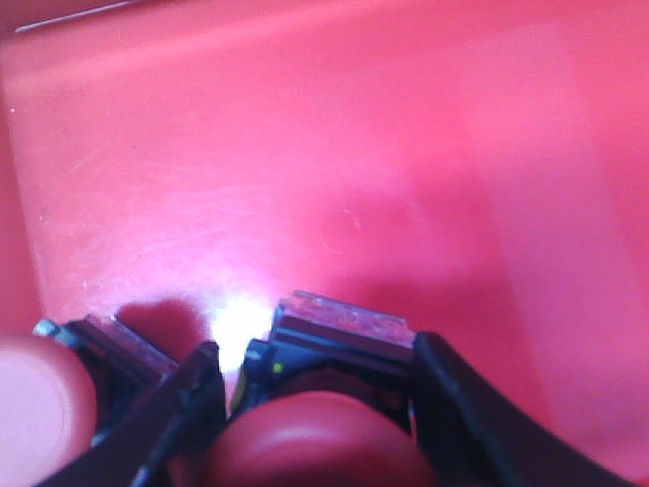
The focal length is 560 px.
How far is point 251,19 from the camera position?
219 millimetres

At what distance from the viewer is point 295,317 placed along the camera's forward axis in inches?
4.55

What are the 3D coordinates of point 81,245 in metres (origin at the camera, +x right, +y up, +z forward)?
(-0.090, -0.001, 0.209)

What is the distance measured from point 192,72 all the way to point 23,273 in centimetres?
9.7

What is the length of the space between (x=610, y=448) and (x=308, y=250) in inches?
4.98

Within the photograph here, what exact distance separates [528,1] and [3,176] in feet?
0.69

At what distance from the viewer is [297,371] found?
108mm

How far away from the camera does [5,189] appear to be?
207mm

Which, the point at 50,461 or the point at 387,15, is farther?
the point at 387,15

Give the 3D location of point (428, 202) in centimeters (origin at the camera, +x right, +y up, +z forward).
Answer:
(3.9, 1.5, 21.2)

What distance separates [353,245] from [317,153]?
0.04m

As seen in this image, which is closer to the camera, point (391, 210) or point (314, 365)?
point (314, 365)

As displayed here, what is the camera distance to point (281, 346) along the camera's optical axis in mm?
109

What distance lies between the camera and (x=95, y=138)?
213mm

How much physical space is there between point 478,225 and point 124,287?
0.13 m

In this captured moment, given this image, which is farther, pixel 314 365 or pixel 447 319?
pixel 447 319

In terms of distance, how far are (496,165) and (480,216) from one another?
0.067 ft

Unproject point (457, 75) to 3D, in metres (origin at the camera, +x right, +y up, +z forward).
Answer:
(0.052, 0.065, 0.217)

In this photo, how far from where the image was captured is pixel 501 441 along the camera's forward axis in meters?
0.07

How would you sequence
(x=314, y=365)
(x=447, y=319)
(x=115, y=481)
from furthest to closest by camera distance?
(x=447, y=319), (x=314, y=365), (x=115, y=481)

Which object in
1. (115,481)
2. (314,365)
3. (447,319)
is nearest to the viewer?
(115,481)

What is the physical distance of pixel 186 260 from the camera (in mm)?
209

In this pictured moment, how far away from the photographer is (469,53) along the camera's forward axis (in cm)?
21.8
